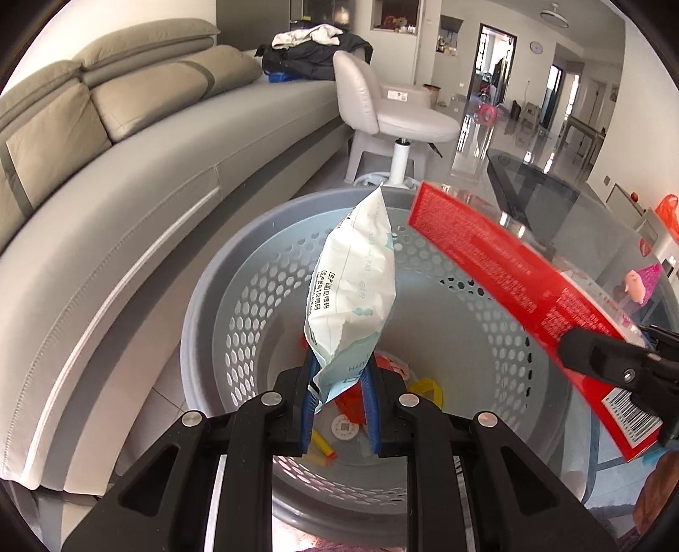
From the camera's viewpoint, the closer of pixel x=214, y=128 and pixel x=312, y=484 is pixel x=312, y=484.
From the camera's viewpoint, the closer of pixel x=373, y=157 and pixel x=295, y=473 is pixel x=295, y=473.
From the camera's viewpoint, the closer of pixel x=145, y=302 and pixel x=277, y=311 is pixel x=277, y=311.
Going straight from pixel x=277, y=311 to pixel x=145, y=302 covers 0.265 metres.
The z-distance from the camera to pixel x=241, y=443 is 0.055 metres.
